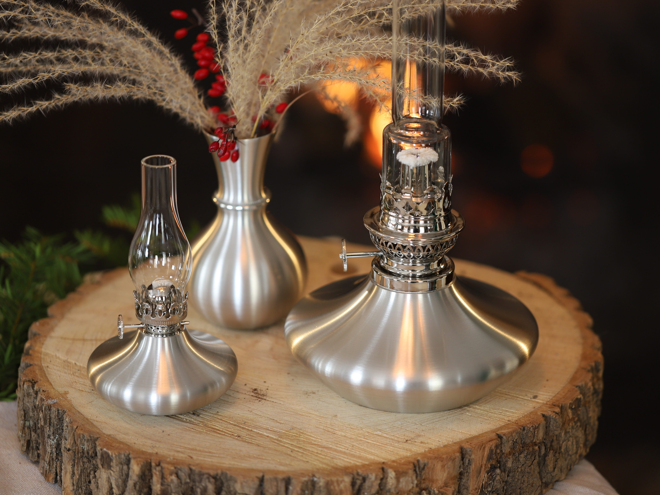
How far back from the lens is the oil lamp at (159, 312)?
A) 83.3 centimetres
B) 57.1 centimetres
A

More than 100 centimetres between the camera and the silver lamp base at (411, 340)?
A) No
B) Yes
A

distance from the silver lamp base at (411, 340) to the red berry branch at (219, 90)?
A) 24.0 centimetres
B) 51.2 centimetres
A

For this image, determine the depth of the silver vase at (246, 250).
A) 61.0 centimetres
B) 92.7 centimetres
B

Measure the straight-line distance from the silver vase at (246, 250) to the glass lamp chimney at (159, 232).
A) 5.0 centimetres
B) 10.7 centimetres
C) 2.4 centimetres
B

